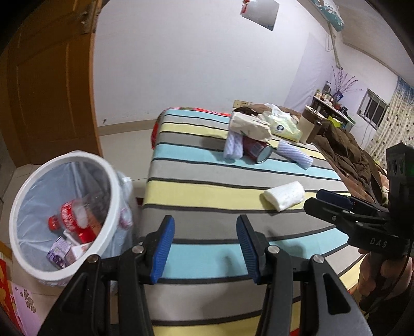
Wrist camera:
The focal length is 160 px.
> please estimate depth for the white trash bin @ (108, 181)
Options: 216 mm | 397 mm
216 mm
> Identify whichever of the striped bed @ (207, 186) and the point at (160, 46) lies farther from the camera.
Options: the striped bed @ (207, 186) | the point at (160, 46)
the point at (160, 46)
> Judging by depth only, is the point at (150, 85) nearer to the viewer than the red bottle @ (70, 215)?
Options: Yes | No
No
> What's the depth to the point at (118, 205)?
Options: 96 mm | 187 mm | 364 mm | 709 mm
187 mm
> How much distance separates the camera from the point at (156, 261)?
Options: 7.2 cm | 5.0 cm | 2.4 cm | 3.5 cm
7.2 cm
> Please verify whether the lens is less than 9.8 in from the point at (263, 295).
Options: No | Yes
Yes
